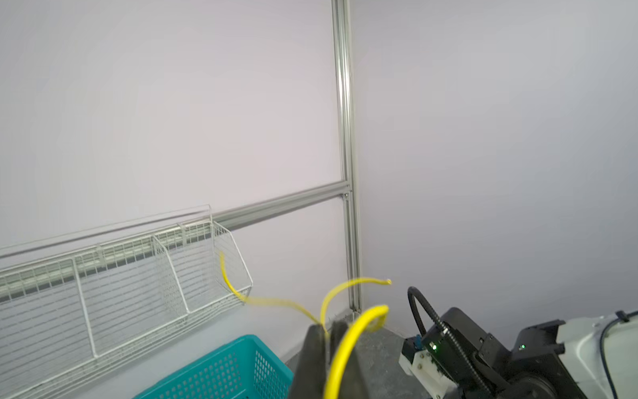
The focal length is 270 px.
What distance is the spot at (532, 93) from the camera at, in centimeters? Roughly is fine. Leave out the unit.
51
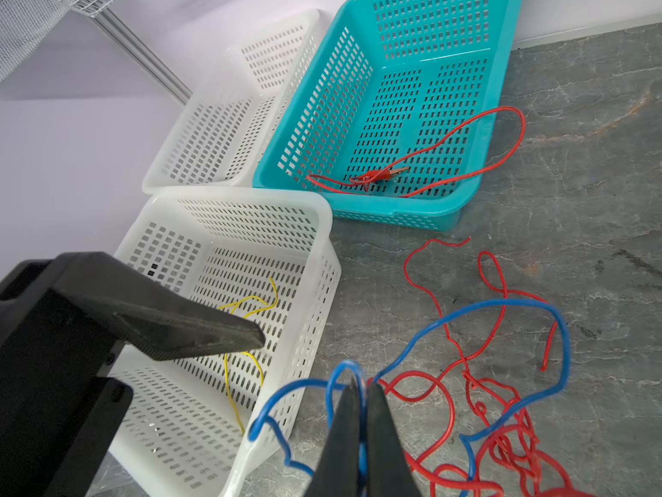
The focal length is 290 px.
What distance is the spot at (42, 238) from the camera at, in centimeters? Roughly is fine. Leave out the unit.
63
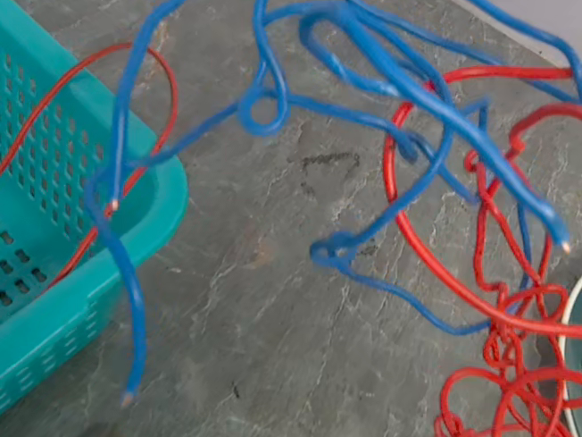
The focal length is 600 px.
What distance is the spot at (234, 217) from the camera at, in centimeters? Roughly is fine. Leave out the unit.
39
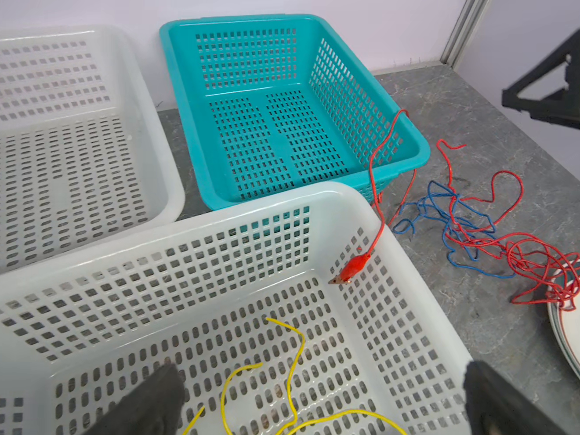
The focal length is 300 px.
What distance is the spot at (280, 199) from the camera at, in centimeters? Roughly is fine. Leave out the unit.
27
